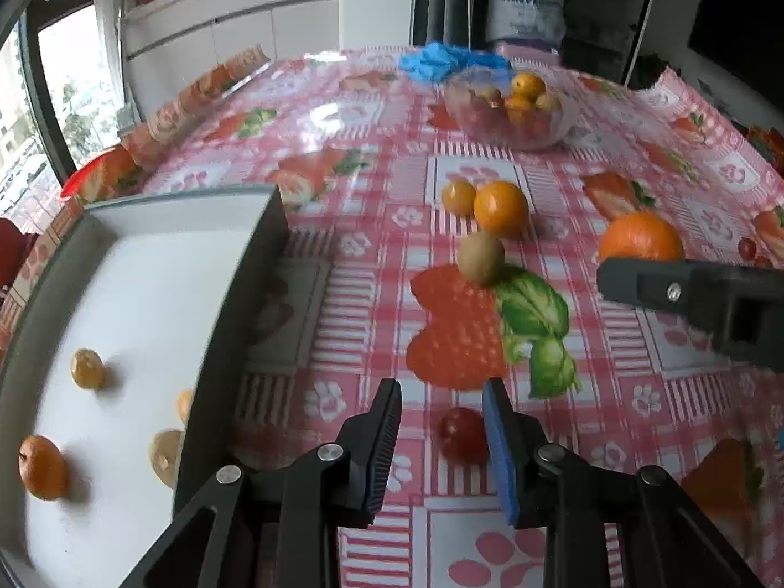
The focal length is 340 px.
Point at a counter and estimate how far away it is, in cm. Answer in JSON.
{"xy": [633, 420], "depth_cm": 14.0}
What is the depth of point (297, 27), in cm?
91.4
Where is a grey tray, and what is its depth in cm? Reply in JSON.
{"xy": [262, 276], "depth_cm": 16.1}
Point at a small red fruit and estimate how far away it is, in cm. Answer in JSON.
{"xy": [462, 434], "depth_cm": 13.0}
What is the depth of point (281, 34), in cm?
92.3
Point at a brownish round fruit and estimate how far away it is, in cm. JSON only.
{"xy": [482, 257], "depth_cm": 16.9}
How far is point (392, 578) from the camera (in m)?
0.096
